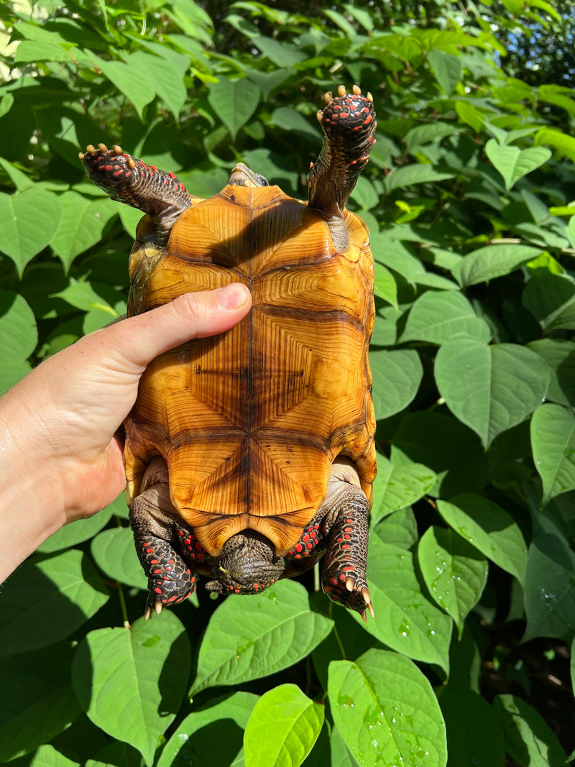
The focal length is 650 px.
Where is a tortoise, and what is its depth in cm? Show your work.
Position in the image: (260, 381)
Endpoints: (249, 592), (325, 93)
Size in the image = sqrt((325 - 249)^2 + (592 - 93)^2) = 505 px
True size: about 22.9 cm
Depth = focal length * true size / size in the image = 650 * 22.9 / 505 = 29.5 cm
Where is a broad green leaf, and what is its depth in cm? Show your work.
Position in the image: (259, 636)
Endpoints: (197, 668), (325, 597)
Size in the image = sqrt((325 - 197)^2 + (668 - 597)^2) = 146 px
True size: about 7.0 cm
Depth = focal length * true size / size in the image = 650 * 7.0 / 146 = 31.2 cm
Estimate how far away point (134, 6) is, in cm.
40.5
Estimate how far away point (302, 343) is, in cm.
29.2
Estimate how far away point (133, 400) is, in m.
0.32
